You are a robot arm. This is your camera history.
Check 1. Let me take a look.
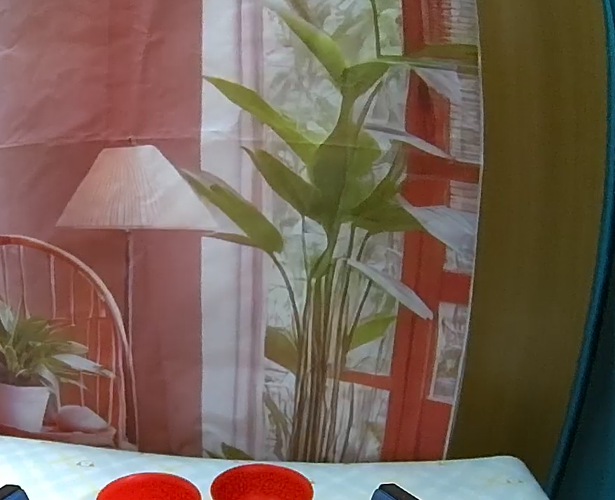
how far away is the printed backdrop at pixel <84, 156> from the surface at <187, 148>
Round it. 16 cm.
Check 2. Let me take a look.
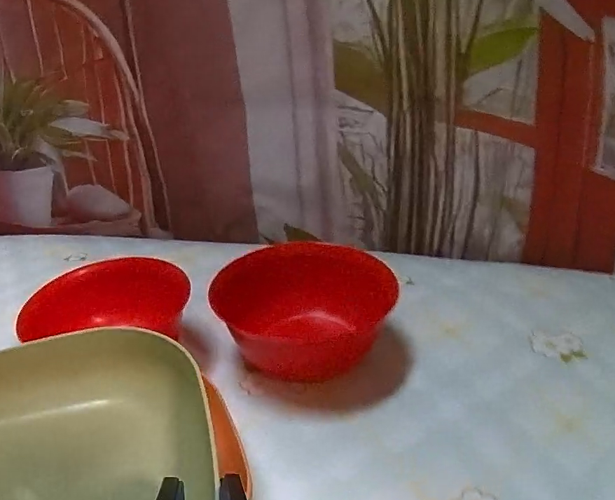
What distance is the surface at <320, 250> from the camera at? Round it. 38 cm.
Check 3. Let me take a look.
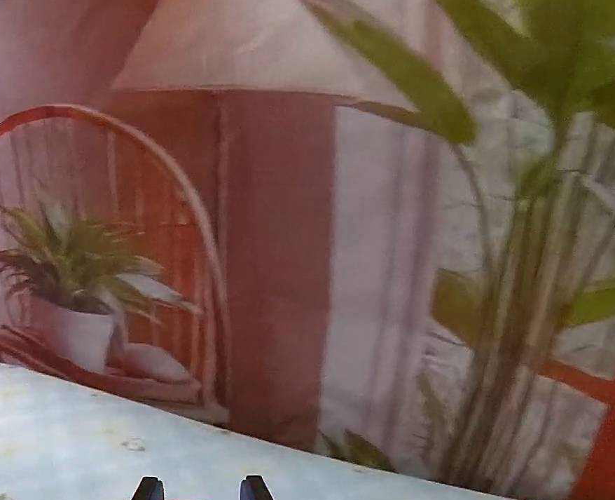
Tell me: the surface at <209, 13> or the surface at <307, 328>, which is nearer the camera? The surface at <209, 13>.
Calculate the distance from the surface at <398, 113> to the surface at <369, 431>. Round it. 32 cm.
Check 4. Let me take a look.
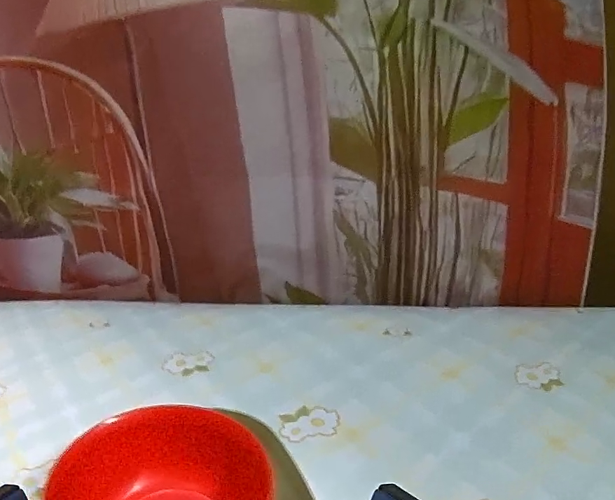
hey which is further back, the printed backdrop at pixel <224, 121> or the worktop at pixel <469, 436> The printed backdrop.
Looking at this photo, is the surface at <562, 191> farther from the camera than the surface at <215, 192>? No.
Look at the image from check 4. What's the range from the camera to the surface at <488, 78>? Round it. 49 cm.
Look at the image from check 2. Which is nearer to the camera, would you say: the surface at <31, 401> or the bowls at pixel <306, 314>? The surface at <31, 401>.
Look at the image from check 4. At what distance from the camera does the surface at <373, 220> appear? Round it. 58 cm.
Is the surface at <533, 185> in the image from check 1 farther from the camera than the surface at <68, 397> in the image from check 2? Yes.
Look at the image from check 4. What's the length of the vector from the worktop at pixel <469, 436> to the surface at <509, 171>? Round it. 29 cm.
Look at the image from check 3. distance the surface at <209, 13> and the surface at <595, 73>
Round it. 33 cm.
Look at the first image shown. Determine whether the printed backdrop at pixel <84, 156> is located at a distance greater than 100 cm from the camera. No.
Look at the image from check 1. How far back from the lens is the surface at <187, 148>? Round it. 72 cm.
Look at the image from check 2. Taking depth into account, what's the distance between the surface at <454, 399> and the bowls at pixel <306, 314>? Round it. 12 cm.
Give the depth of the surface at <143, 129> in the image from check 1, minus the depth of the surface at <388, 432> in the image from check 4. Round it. 35 cm.
